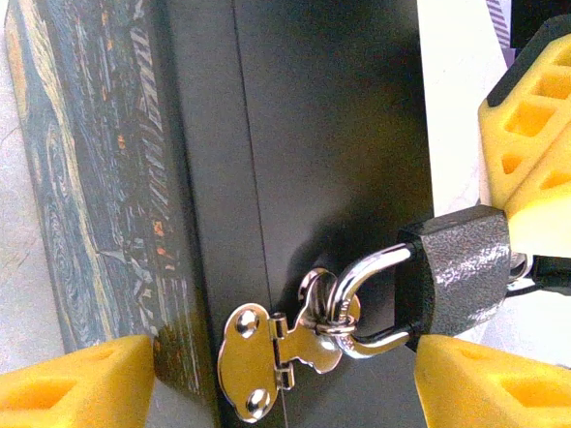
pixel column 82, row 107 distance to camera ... 10.7 centimetres
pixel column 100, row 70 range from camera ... 9.1 centimetres
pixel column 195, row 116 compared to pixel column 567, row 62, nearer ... Pixel column 195, row 116
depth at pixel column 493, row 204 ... 9.4 centimetres
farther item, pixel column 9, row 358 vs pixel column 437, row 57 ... Pixel column 437, row 57
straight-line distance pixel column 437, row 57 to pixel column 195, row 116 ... 45.3 centimetres
